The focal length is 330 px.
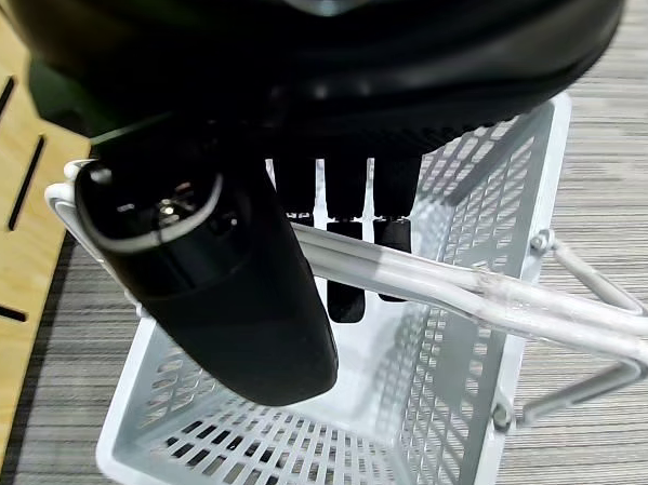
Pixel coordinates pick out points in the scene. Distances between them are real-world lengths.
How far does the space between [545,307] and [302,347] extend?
75mm

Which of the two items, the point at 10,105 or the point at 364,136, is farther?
the point at 10,105

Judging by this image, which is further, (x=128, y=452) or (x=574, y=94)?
(x=574, y=94)

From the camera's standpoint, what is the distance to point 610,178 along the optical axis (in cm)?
79.5

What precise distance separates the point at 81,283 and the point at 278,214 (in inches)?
30.79

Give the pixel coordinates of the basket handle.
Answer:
(471, 288)

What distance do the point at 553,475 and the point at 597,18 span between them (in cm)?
70.8

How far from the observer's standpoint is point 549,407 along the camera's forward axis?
0.189 m

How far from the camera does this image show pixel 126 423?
247 millimetres

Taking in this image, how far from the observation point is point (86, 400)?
1.875 ft

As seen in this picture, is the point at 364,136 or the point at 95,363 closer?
the point at 364,136

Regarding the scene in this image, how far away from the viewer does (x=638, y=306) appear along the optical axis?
116 mm

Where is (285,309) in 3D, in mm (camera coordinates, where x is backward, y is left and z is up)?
(-75, 9, -16)

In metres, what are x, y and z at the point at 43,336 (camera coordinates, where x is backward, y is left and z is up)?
(-0.610, 0.534, -0.180)

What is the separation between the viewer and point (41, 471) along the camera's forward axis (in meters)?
0.518

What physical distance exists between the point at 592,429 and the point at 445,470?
1.694 feet

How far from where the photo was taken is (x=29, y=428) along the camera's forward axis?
54.4 centimetres

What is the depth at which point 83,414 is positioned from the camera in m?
0.560
